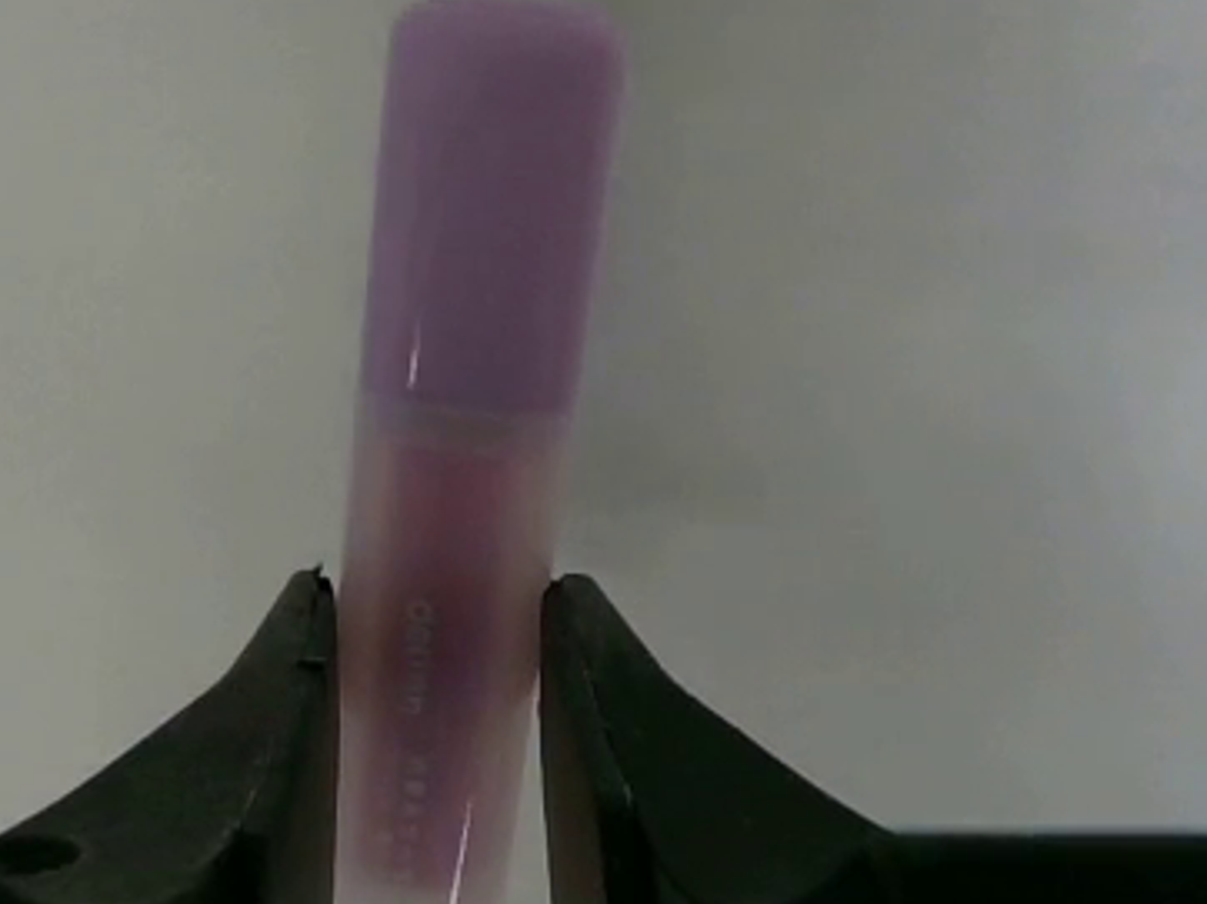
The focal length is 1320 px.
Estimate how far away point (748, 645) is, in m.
0.244
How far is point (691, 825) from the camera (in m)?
0.078
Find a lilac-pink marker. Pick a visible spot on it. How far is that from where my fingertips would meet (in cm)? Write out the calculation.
Where the fingertips would meet: at (446, 597), depth ≈ 14.9 cm
Lilac-pink marker: at (501, 88), depth ≈ 12.9 cm
Ahead = object depth - fingertip depth = 12.9 - 14.9 = -2.0 cm
Right of the fingertips ≈ 0.6 cm
Down from the fingertips ≈ -5.3 cm
Distance = sqrt(ahead^2 + right^2 + down^2) = sqrt((-2.0)^2 + 0.6^2 + (-5.3)^2) = 5.7 cm
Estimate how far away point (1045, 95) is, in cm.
18.2
